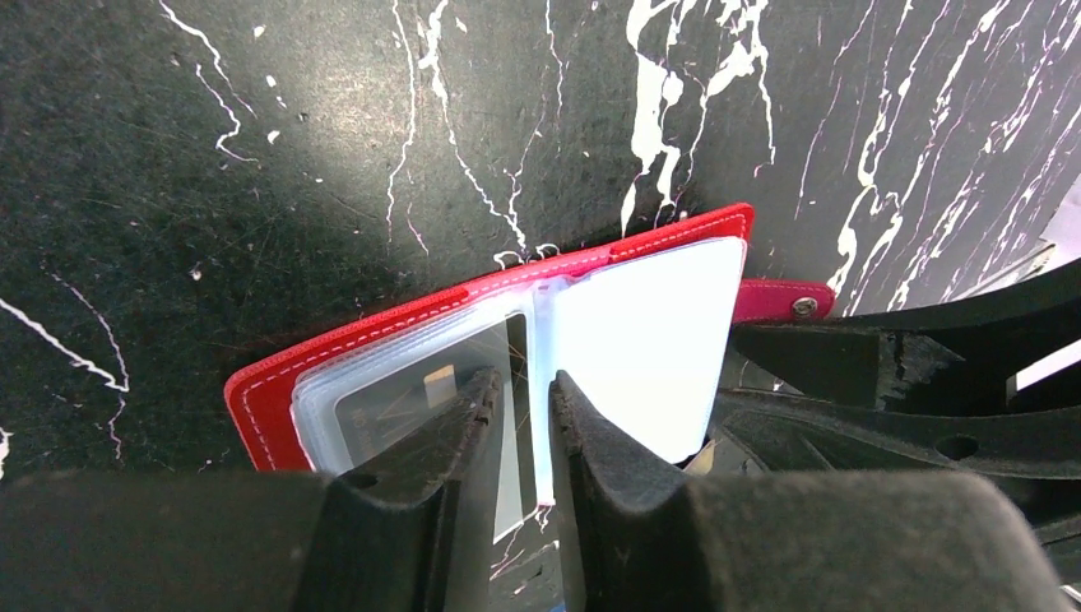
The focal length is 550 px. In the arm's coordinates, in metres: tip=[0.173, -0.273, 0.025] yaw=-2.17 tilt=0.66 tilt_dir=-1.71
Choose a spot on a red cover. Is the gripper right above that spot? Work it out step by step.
Red cover: pixel (260, 385)
Going straight down, the gripper lands at: (514, 369)
Error right in the picture ≈ -0.059 m
Error up in the picture ≈ 0.021 m (measured in the arm's xy plane; from this camera angle, the point appears below the landing spot)
Picture right, in the arm's axes = (cos(yaw), sin(yaw)) = (cos(-2.17), sin(-2.17)) = (-0.564, -0.826)
Picture up, in the arm's axes = (-sin(yaw), cos(yaw)) = (0.826, -0.564)
Move = error right × picture right + error up × picture up = -0.059 × (-0.564, -0.826) + 0.021 × (0.826, -0.564) = (0.051, 0.037) m
Goal = tip + move = (0.173, -0.273) + (0.051, 0.037) = (0.224, -0.236) m
Distance to move = √(0.051² + 0.037²) = 0.063 m
Lined up (within 0.02 m)? 0.063 ≥ 0.02, so no
